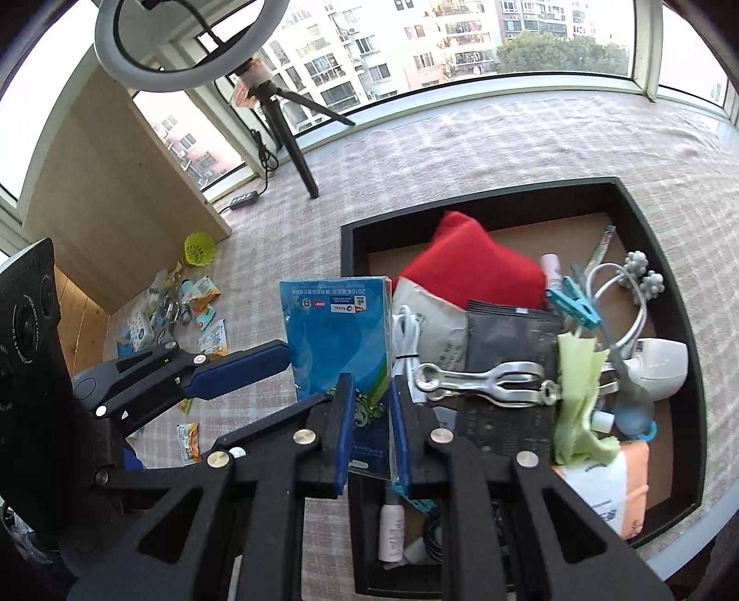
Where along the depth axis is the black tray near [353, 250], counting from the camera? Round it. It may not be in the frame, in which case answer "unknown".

27 cm

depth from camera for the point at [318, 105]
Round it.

34 cm

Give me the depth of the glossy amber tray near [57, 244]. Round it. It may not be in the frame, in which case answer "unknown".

unknown

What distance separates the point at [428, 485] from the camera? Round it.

6 cm

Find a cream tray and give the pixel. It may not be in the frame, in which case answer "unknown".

unknown

